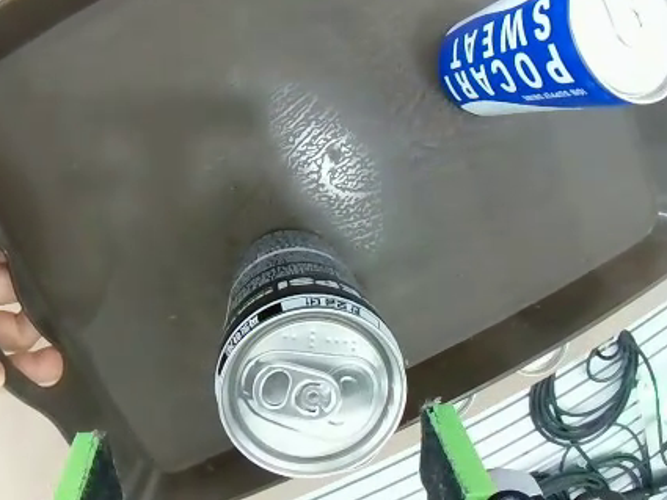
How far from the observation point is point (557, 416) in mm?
730

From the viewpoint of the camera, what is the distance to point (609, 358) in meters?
0.722

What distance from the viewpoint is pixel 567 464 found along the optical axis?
2.473 ft

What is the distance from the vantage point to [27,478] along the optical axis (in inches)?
20.45

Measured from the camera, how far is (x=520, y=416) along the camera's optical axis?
2.396ft

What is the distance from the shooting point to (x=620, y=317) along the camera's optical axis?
1.834ft

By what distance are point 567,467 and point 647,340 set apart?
0.715 feet

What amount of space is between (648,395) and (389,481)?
408mm

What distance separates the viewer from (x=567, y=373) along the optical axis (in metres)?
0.720

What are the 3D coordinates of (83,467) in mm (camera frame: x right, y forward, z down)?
(-54, 111, 48)

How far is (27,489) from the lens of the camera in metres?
0.522

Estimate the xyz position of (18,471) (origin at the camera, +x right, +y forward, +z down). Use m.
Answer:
(-0.336, 0.517, 0.240)

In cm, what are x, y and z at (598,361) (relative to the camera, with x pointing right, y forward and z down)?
(36.8, 72.0, 15.0)

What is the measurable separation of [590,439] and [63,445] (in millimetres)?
701

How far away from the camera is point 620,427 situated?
29.82 inches
